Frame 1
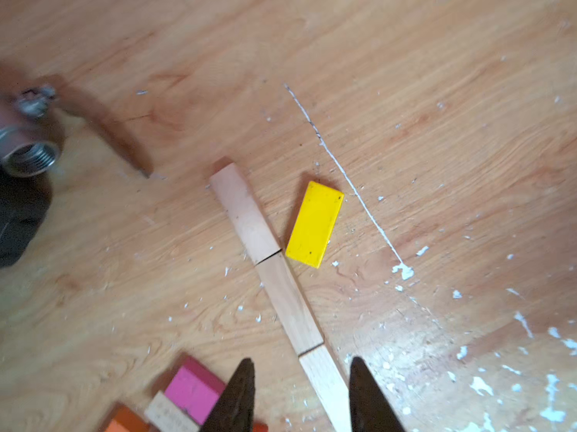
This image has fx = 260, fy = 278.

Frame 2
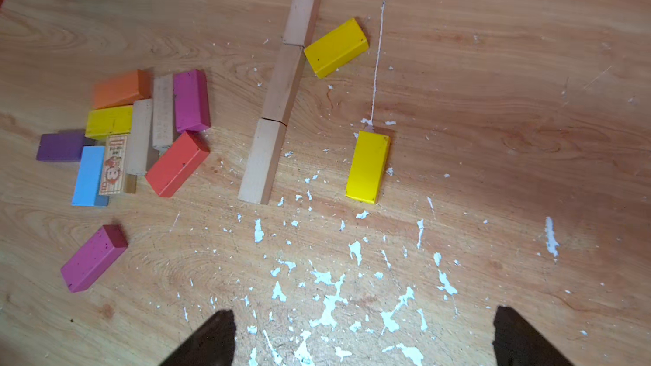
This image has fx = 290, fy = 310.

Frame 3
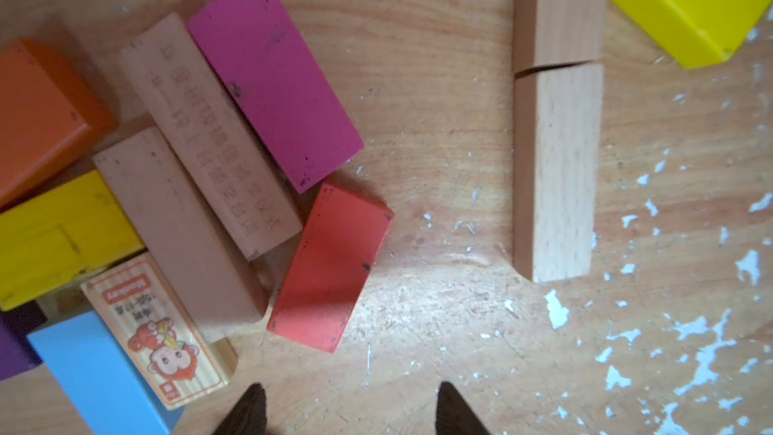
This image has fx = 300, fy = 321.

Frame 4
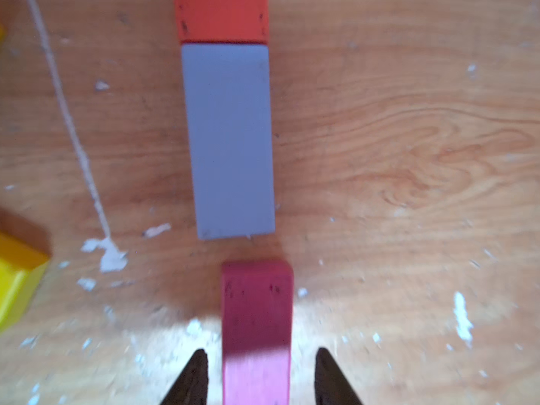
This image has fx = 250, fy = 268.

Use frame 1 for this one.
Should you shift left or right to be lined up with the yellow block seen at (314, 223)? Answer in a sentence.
Relative to my fingers, the yellow block seen at (314, 223) is on my right.

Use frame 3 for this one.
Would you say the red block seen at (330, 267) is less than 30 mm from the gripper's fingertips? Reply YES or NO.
NO

